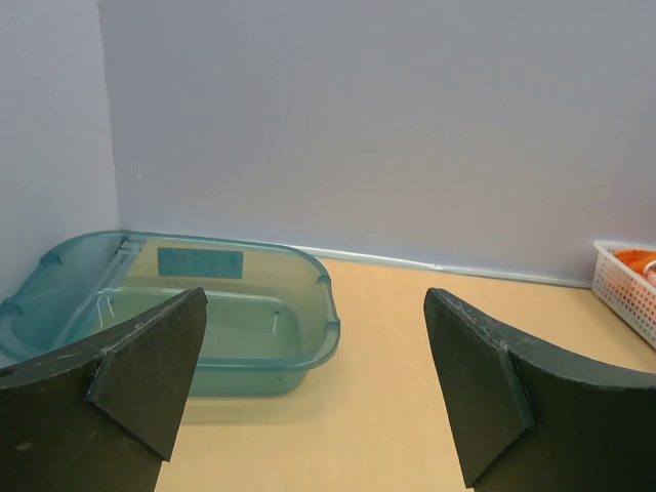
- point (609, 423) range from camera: 53 mm
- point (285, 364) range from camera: 413 mm
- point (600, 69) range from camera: 648 mm
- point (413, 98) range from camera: 653 mm
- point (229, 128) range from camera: 658 mm
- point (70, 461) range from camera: 73 mm
